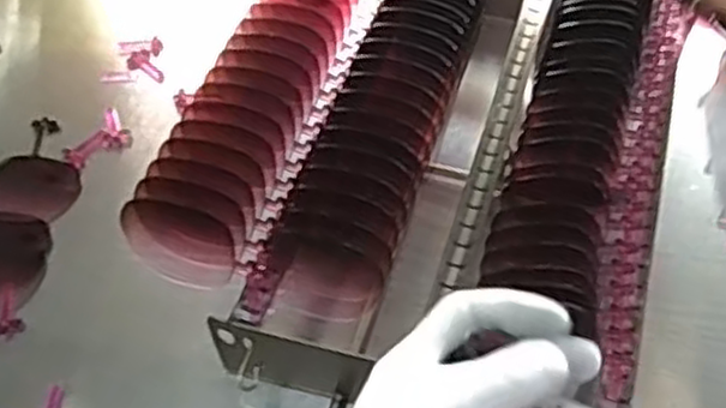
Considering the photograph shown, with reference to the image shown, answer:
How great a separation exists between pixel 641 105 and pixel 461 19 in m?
0.109

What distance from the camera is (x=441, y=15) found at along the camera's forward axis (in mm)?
466

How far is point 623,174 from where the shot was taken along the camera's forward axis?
41.8cm

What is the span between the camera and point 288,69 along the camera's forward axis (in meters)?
0.447

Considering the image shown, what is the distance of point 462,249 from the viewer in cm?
42.7

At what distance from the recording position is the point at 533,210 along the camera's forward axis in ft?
1.313

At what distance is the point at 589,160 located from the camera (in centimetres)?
41.3

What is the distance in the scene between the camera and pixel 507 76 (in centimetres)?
49.6

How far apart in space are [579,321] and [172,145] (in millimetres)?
212

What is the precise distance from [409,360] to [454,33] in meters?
0.202

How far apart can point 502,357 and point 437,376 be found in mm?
26

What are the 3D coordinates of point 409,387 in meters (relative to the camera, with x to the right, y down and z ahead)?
(0.018, 0.067, 0.318)

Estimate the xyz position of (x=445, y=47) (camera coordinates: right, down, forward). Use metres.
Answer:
(0.045, -0.084, 0.454)

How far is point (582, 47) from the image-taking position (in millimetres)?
470

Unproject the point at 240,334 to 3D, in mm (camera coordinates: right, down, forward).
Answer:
(-56, 61, 418)

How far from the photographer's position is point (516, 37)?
516 mm
